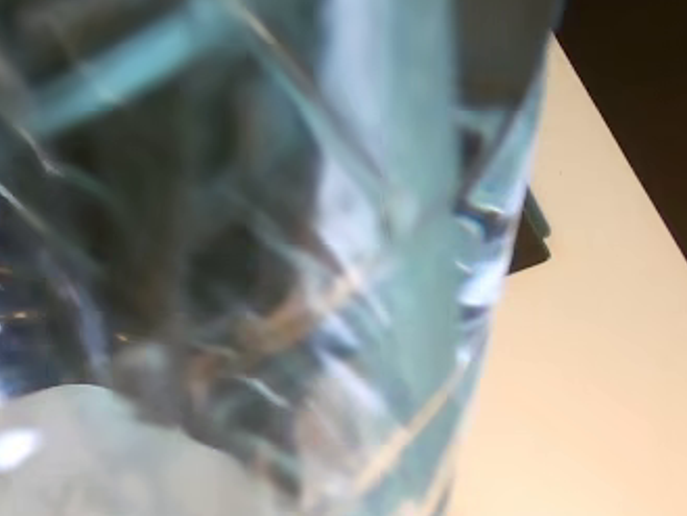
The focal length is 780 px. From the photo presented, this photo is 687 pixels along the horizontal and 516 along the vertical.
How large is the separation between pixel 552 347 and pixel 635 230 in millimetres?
52

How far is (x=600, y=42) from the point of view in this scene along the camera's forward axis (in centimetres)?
21.4

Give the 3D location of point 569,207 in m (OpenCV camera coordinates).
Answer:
(0.062, -0.012, 0.240)

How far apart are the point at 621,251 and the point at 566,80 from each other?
48 mm

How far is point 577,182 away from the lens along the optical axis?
9.25 inches

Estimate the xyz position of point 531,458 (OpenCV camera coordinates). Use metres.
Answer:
(0.069, 0.074, 0.295)

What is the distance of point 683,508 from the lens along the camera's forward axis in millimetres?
254

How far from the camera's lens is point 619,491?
27.1cm

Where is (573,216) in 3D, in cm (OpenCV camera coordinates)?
(6.3, -1.0, 24.0)

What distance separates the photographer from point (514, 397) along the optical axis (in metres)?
0.287

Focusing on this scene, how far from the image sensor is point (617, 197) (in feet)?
0.748

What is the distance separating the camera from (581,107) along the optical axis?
0.737 ft

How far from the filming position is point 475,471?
0.322 metres

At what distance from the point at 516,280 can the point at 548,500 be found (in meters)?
0.091

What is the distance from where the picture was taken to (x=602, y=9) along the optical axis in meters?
0.209
